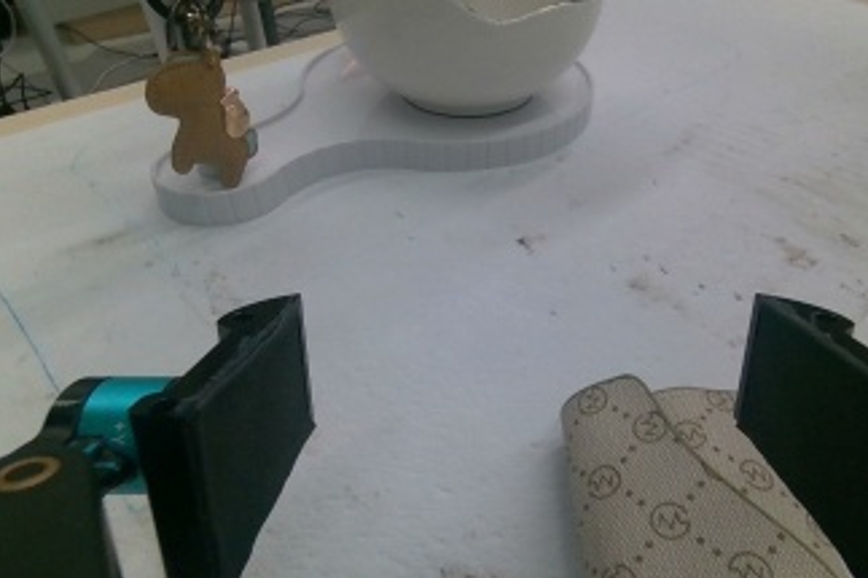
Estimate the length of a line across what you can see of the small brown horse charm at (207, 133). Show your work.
Real size ~ 5.6 cm
Opposite edges: (176, 55), (229, 187)
Apparent size = sqrt((229 - 176)**2 + (187 - 55)**2) = 142 px
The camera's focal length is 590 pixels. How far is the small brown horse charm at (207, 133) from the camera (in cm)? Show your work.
Depth = focal length * real size / apparent size = 590 * 5.6 / 142 = 23.3 cm
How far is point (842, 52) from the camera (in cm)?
44.4
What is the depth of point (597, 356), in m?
0.205
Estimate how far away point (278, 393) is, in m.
0.089
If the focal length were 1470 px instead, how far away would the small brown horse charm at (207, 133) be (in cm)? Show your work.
Depth = focal length * real size / apparent size = 1470 * 5.6 / 142 = 58.0 cm
